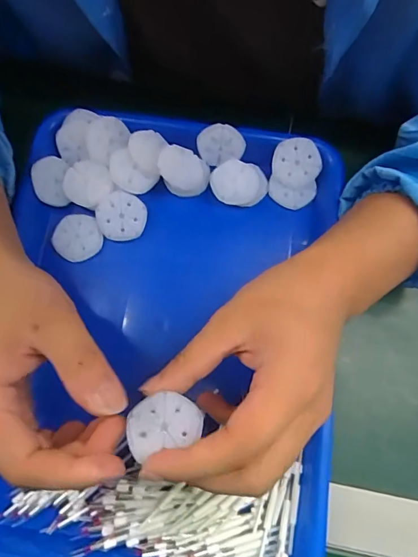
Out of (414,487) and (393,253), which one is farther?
(414,487)

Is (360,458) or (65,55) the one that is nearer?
(360,458)

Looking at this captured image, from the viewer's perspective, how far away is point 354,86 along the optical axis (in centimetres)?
33.1

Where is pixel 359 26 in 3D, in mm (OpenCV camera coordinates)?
(85, -142, 249)

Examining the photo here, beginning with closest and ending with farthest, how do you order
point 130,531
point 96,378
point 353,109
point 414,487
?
point 96,378, point 130,531, point 414,487, point 353,109

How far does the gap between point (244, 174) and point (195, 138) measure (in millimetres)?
49

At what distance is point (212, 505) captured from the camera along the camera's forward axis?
29.1cm

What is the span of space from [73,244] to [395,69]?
0.867 feet

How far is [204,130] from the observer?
351mm

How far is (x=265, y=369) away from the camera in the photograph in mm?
219

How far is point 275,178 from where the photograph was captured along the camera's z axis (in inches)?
14.20

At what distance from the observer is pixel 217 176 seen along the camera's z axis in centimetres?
35.8

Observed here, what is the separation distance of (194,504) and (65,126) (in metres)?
0.30

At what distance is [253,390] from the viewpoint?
0.21 m

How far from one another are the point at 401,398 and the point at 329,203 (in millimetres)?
159

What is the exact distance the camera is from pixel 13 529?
0.30 metres

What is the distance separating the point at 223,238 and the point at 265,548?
0.747 feet

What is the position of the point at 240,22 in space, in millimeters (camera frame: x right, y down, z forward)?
(22, -180, 311)

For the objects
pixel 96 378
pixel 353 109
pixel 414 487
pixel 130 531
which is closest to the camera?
pixel 96 378

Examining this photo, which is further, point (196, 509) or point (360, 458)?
point (360, 458)

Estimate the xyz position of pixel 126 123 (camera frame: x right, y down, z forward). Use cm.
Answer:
(-6.6, -12.4, 35.6)

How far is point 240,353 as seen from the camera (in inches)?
9.77

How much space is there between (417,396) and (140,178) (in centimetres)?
27.0
